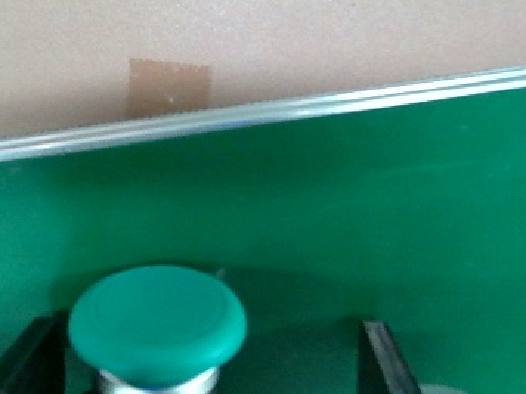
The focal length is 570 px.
<question>Which image direction, left or right, takes a centred tool toward the green button near (x=152, y=326)?</question>
<answer>left</answer>
<question>Turn this picture through a half turn: is the green button near (x=152, y=326) then on the left or right of it?</question>
<answer>right</answer>
